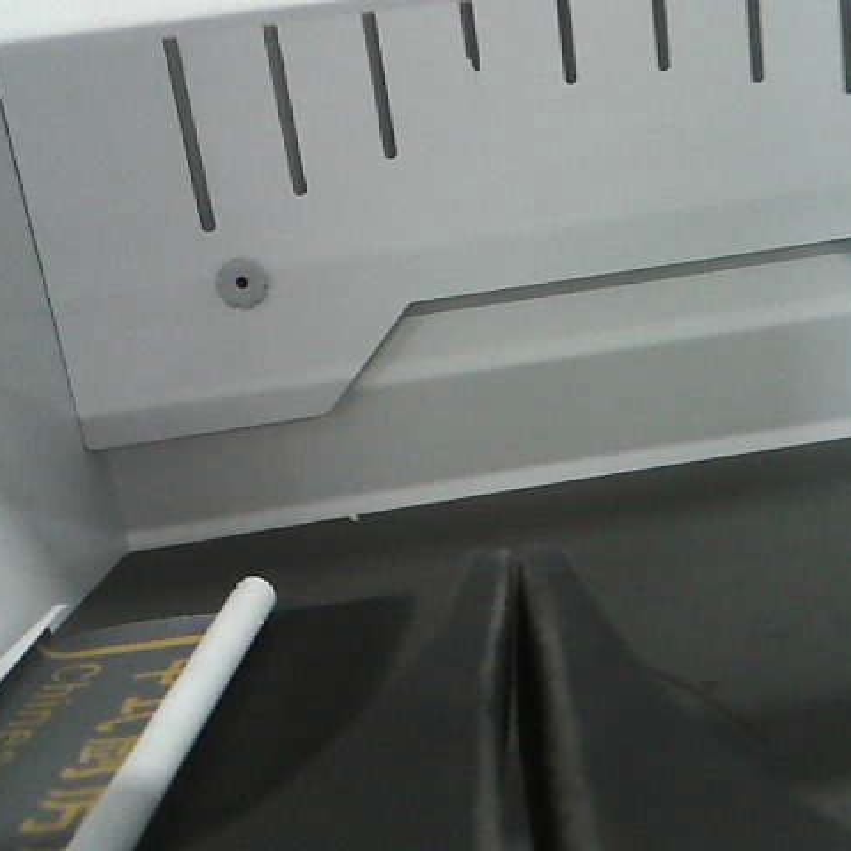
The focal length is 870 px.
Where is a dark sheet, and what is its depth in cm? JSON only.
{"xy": [57, 752], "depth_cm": 60.6}
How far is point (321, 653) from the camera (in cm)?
70.0
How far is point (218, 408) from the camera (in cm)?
95.4
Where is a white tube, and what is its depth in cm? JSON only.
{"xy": [171, 717], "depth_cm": 56.9}
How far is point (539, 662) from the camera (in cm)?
9.3
